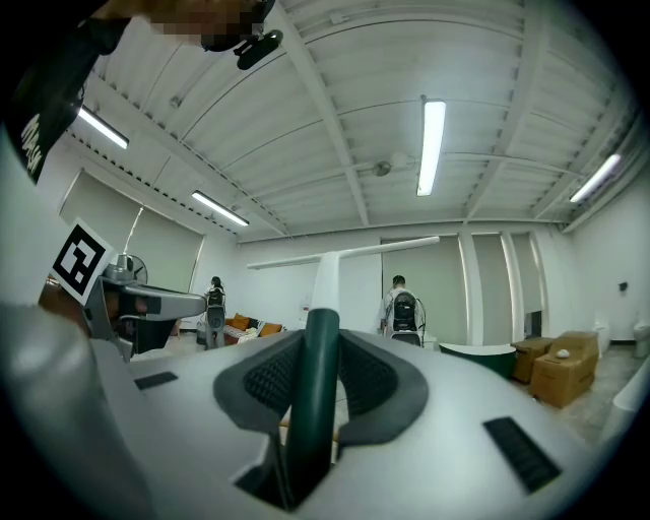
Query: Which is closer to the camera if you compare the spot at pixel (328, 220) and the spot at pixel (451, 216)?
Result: the spot at pixel (451, 216)
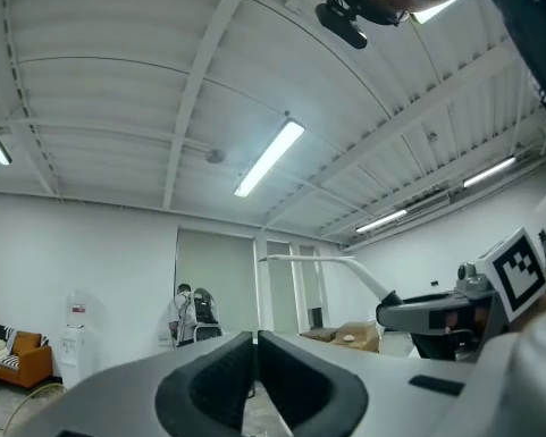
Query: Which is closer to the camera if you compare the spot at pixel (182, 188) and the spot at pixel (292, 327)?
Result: the spot at pixel (182, 188)
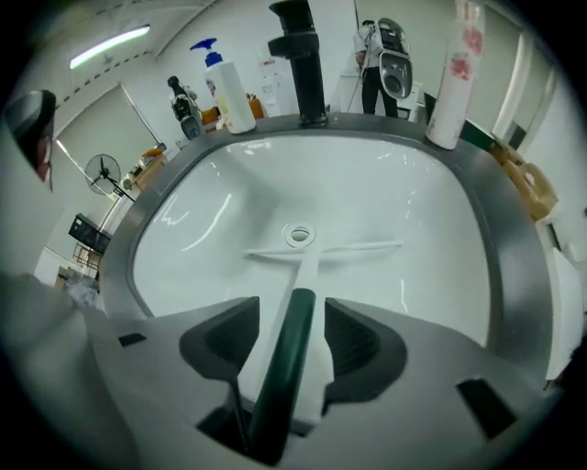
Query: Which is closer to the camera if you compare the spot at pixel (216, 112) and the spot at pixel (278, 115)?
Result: the spot at pixel (278, 115)
